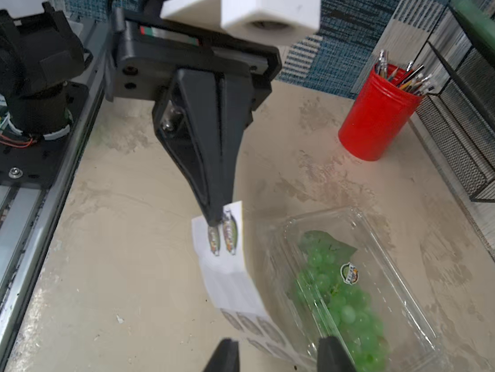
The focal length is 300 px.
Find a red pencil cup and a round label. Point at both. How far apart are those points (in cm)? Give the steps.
Red pencil cup: at (383, 106), depth ≈ 56.1 cm
Round label: at (348, 270), depth ≈ 33.6 cm
Difference in the image plane ≈ 25.5 cm
Depth difference = 56.1 − 33.6 = 22.5 cm
Total distance = √(difference in the image plane² + depth difference²) = √(25.5² + 22.5²) = 34.0 cm
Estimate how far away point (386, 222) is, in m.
0.54
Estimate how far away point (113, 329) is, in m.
0.31
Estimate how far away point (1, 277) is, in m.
0.30
